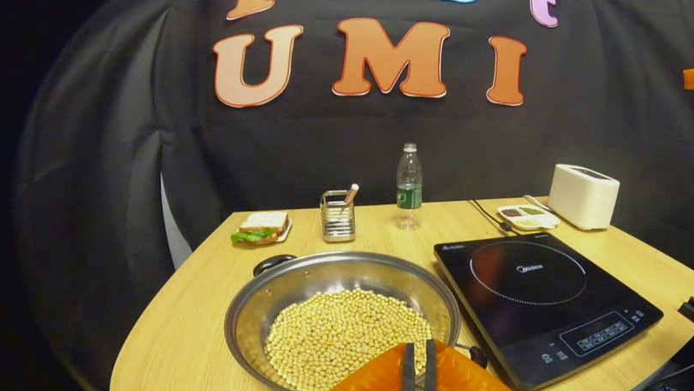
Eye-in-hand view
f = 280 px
Input: Tell me which of the point at 369,295 and the point at 473,40 is more distant from the lens.
Output: the point at 473,40
Input: Can you measure the point at 369,295 to the point at 386,191 (centimetres)? A rough figure will do. Say it as you would aloud.
Output: sixty centimetres
Input: distance from camera to the point at 358,344 (centimetres)? A rough figure will do. Say it as you would aloud.
Output: thirty centimetres
Input: Who's farther from the camera here, the point at 305,260 or the point at 386,191?
Output: the point at 386,191
Input: Work out how far the point at 273,264 is from the camera's viewpoint. Give it in centimetres. A rough figure will do. Say it as you would aloud.
Output: forty-one centimetres
Input: Distance of the point at 283,148 from camera < 40 centimetres? Return a boolean.
Output: false
Input: How distant is the point at 358,344 from the point at 273,264 (centimetres)? A rough figure will do. Say it as you would aloud.
Output: nineteen centimetres
